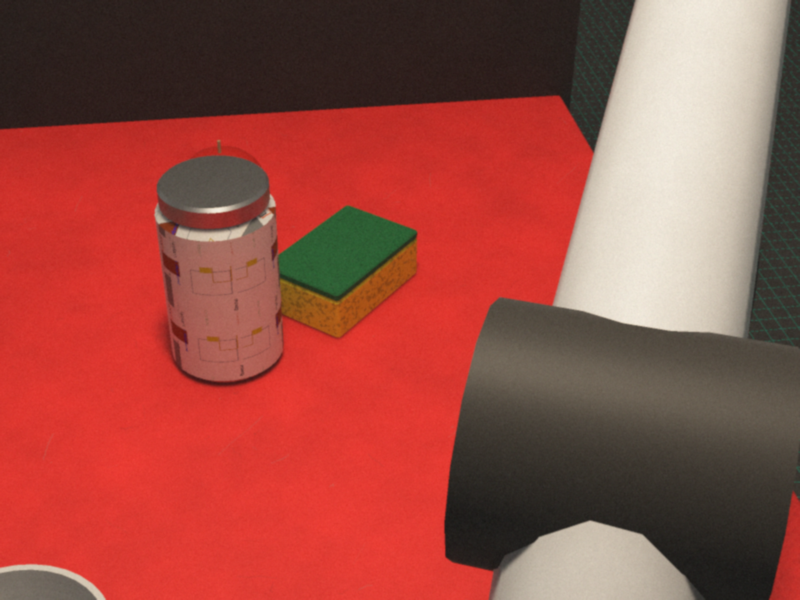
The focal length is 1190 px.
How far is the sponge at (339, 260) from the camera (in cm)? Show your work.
Actual size ≈ 7.4 cm
Opposite edges: (313, 229), (377, 305)
Size in pixels = √((377 - 313)² + (305 - 229)²) = 99 px
Depth = focal length × actual size / size in pixels = 1190 × 7.4 / 99 = 88.9 cm
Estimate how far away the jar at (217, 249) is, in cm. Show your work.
Actual size ≈ 14.6 cm
Opposite edges: (211, 156), (227, 381)
Size in pixels = √((227 - 211)² + (381 - 156)²) = 226 px
Depth = focal length × actual size / size in pixels = 1190 × 14.6 / 226 = 76.9 cm
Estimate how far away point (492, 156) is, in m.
1.04
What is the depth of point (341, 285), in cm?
80.9
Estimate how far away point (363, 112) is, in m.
1.10
